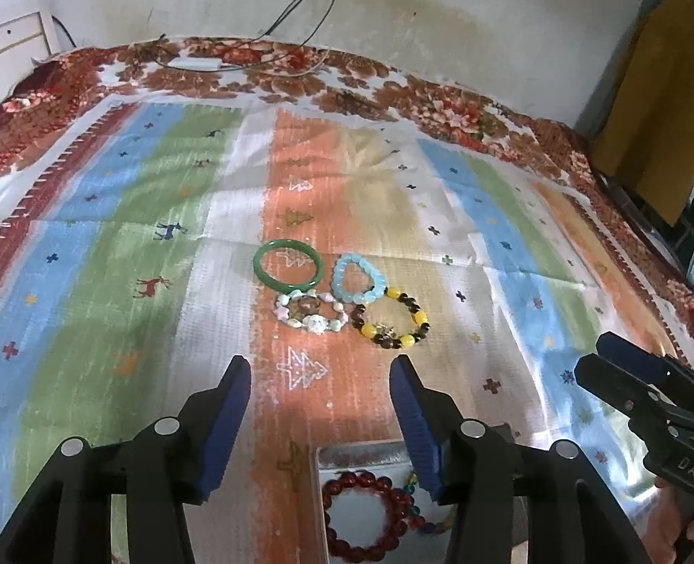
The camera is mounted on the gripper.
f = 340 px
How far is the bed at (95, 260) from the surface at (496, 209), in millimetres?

about 630 millimeters

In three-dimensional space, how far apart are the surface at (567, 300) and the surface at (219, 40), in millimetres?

about 1076 millimeters

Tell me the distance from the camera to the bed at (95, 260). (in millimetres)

about 271 millimeters

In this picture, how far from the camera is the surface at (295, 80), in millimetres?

about 745 millimeters

